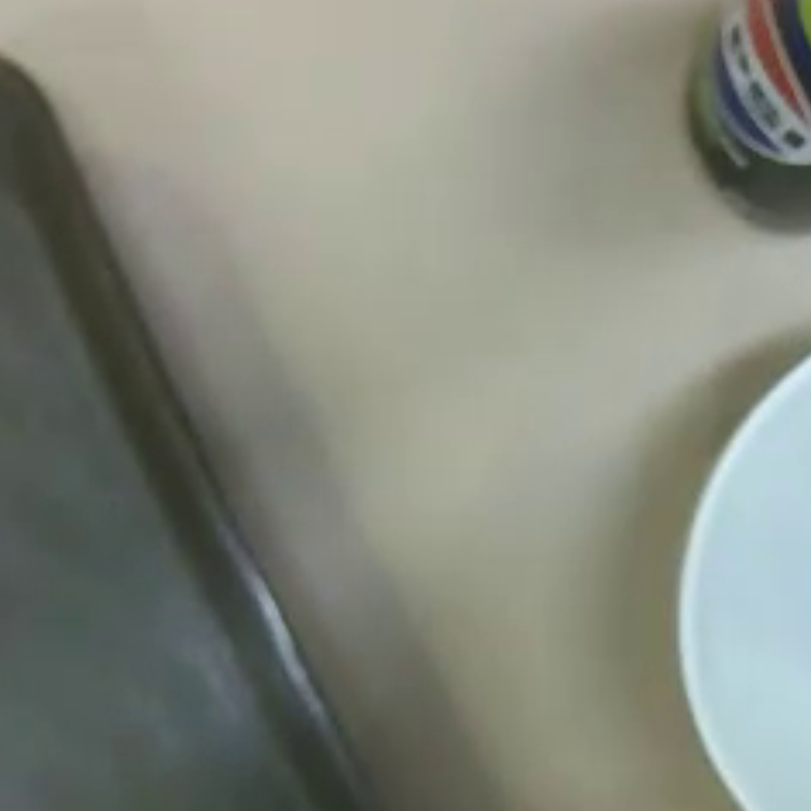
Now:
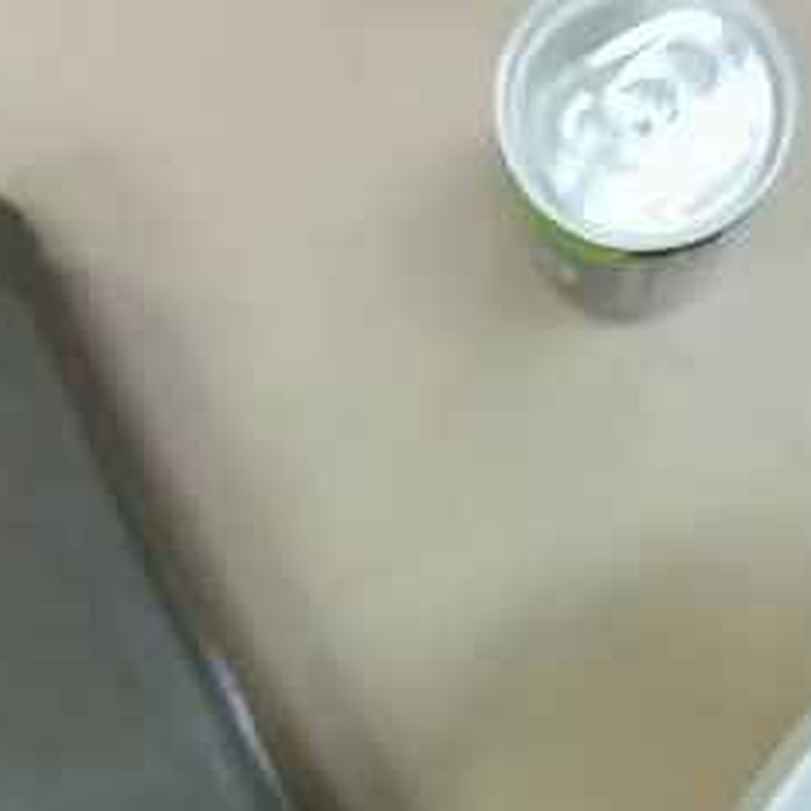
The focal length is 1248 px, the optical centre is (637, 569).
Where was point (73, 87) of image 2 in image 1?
out of view
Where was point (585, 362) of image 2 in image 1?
[752, 281]
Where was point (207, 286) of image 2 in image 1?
[266, 177]
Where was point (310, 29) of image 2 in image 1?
out of view
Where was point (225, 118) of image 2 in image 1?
out of view
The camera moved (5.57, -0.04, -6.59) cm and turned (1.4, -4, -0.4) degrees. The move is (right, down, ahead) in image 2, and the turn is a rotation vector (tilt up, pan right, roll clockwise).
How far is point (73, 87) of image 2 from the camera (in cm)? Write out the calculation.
Match in image 1: out of view, so can't triangulate
Depth ≈ 30.7 cm
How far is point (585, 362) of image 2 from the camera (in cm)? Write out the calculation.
Match in image 1: (752, 281)
Lens distortion: small
With the camera's turn undone = (752, 281) rotated by (-1.4, 4, 0.4) degrees = (842, 312)
Shift in x = 842 − 585 = 257 px
Pixels from centre = 842 − 637 = 205 px
Depth = (focal length × move right − pixels from centre × move ahead) ÷ shift = (1248 × 5.57 − 205 × (-6.59)) ÷ 257 = (6951.36 − (-1350.95)) ÷ 257 = 8302.31 ÷ 257 = 32.3 cm
